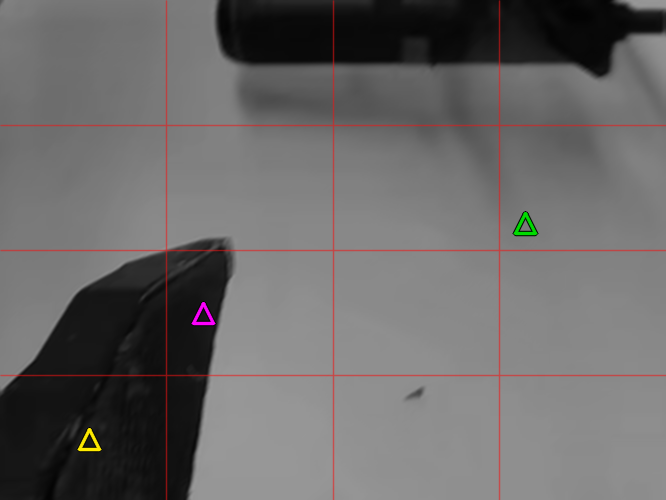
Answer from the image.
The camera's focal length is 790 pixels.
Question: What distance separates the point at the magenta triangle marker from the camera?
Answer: Approx. 9.4 cm.

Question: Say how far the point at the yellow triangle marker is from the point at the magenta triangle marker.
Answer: Approx. 3.1 cm.

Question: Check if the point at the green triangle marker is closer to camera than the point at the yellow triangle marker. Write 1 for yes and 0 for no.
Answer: 0

